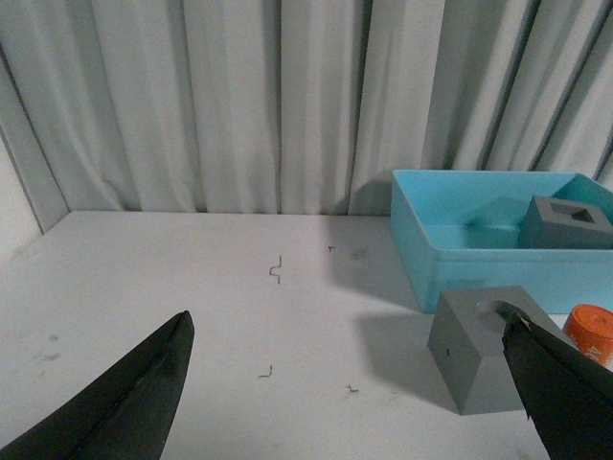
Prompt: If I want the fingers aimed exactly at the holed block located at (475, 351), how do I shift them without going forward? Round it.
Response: About 14 centimeters right and 18 centimeters down.

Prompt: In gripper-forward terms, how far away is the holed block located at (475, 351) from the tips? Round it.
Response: Something like 15 centimeters.

